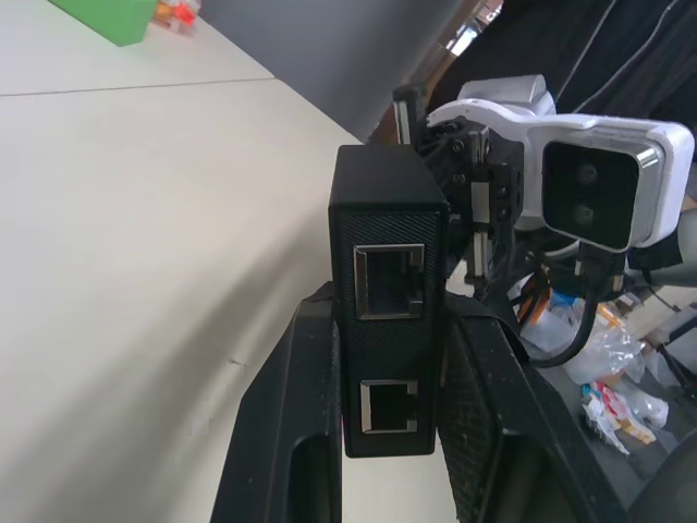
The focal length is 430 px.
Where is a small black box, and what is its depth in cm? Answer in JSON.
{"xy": [388, 206], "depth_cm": 7.6}
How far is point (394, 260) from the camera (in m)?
0.078
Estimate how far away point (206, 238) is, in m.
0.295
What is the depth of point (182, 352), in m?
0.220
